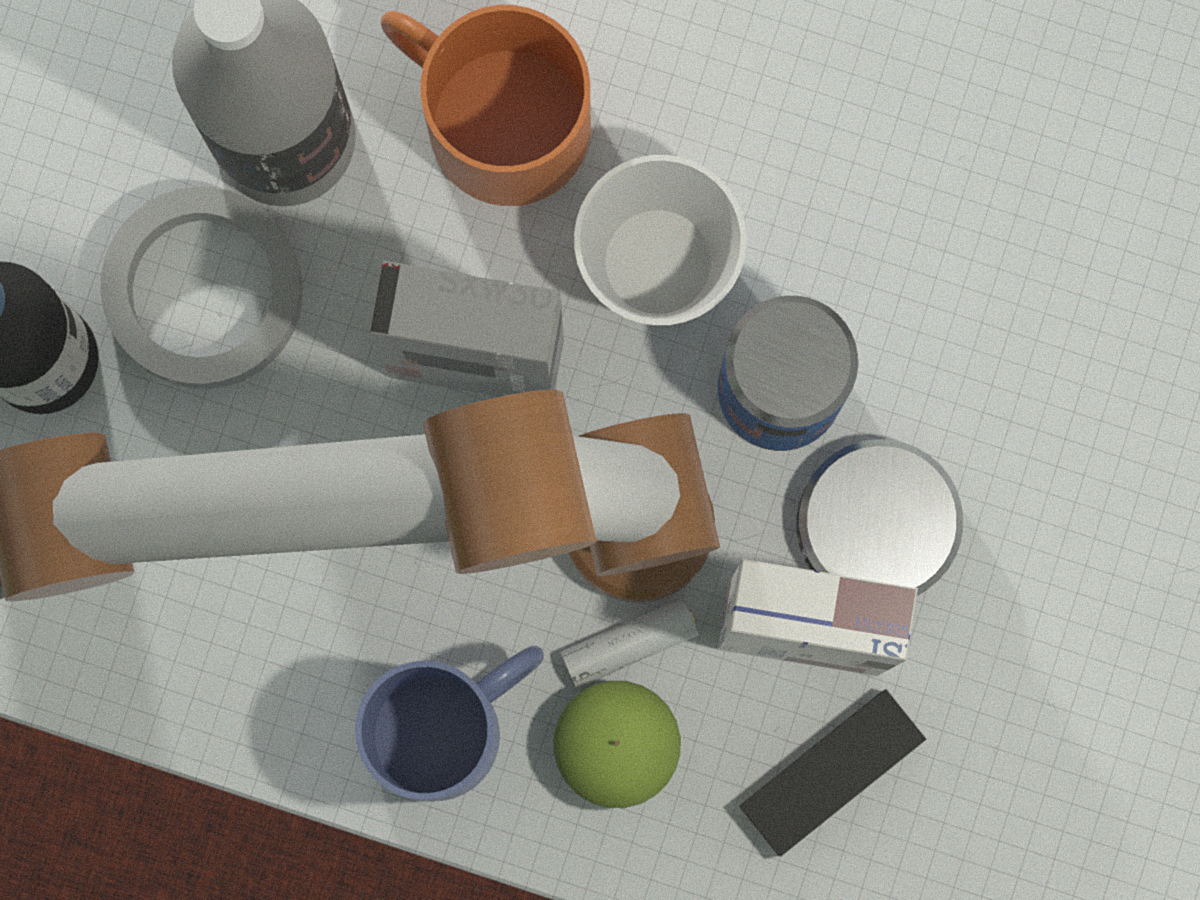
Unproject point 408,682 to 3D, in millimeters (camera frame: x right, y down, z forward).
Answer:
(-100, 121, 1906)

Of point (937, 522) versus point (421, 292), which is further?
point (937, 522)

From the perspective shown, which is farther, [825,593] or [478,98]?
[478,98]

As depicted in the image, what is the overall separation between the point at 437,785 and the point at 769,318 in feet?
1.008

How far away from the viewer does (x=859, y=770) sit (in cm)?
187.6

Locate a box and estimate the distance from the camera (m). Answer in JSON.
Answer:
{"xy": [467, 331], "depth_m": 1.751}

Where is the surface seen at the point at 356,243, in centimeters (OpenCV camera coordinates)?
(-12.9, -10.9, 193.4)

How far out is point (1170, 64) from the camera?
194.5 centimetres

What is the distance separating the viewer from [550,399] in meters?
1.509

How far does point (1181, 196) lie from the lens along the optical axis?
1937 mm

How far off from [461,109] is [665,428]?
0.309 m

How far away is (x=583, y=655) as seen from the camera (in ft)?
6.206

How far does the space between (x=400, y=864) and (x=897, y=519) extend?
904mm

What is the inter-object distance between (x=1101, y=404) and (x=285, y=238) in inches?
17.21

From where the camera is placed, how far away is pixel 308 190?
190.7 centimetres

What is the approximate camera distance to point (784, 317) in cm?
180.7

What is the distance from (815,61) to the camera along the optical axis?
76.56 inches

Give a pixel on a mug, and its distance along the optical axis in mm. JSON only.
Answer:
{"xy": [501, 100], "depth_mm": 1938}
